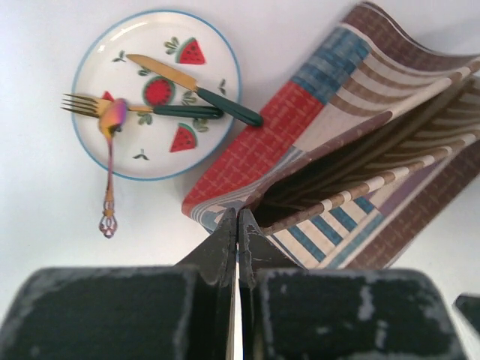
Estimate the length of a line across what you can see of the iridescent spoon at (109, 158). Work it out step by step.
Physical size ~ 15.8 cm
Edge pixels: (103, 233), (114, 100)
Apparent size = sqrt((114 - 103)**2 + (233 - 100)**2) = 133 px
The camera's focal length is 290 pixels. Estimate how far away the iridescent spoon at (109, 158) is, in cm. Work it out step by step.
Distance from the camera = focal length * physical size / apparent size = 290 * 15.8 / 133 = 34.5 cm
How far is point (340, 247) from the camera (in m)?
0.304
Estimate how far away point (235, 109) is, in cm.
30.9
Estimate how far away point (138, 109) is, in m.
0.349
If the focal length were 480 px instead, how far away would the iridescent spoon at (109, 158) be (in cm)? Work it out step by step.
Distance from the camera = focal length * physical size / apparent size = 480 * 15.8 / 133 = 57.0 cm
